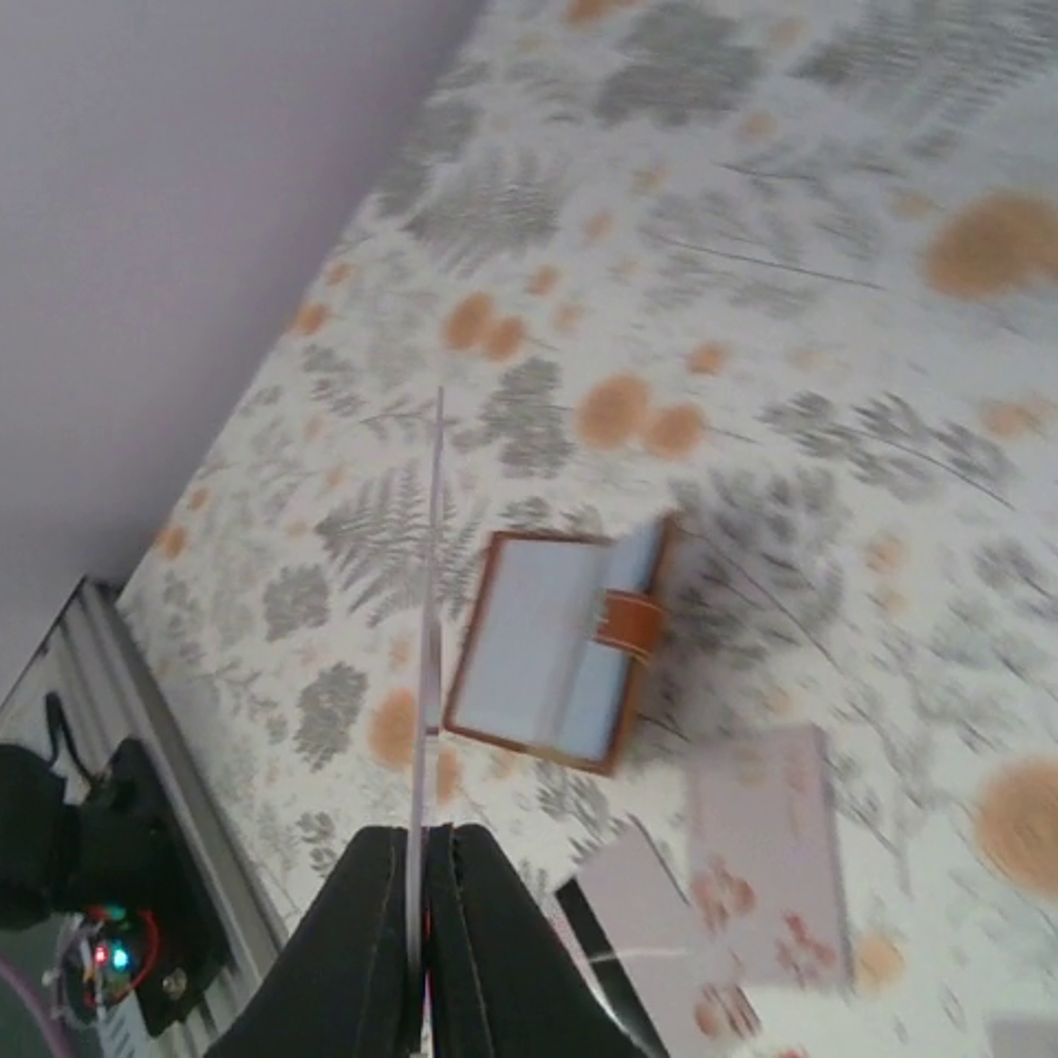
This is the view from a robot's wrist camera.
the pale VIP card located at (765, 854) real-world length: 8.7 cm
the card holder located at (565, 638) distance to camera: 42.6 cm
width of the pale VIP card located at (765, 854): 5.4 cm
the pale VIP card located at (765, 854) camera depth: 34.0 cm
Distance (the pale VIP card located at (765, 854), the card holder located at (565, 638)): 12.5 cm
